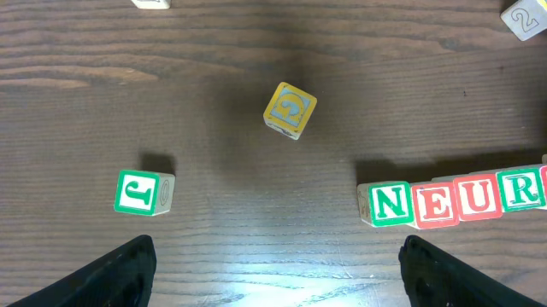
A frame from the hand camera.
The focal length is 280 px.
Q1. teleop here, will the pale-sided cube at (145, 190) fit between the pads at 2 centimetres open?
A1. No

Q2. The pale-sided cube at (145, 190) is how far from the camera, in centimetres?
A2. Approximately 19.7 centimetres

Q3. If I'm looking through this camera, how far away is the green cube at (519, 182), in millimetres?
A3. Approximately 191 millimetres

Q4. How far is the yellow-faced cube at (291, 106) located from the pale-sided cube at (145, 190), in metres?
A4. Approximately 0.120 metres

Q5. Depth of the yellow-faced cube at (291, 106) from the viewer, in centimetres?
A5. Approximately 19.9 centimetres

